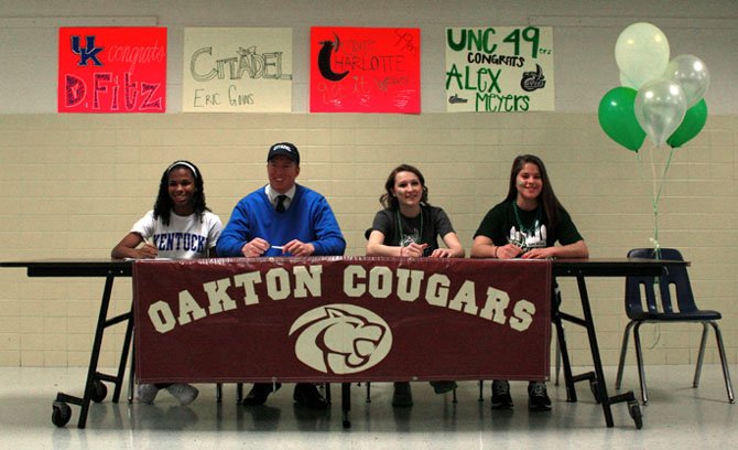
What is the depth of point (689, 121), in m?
4.36
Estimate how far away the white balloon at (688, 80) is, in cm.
413.3
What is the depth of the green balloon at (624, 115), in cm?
430.9
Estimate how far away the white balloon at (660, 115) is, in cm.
397.9
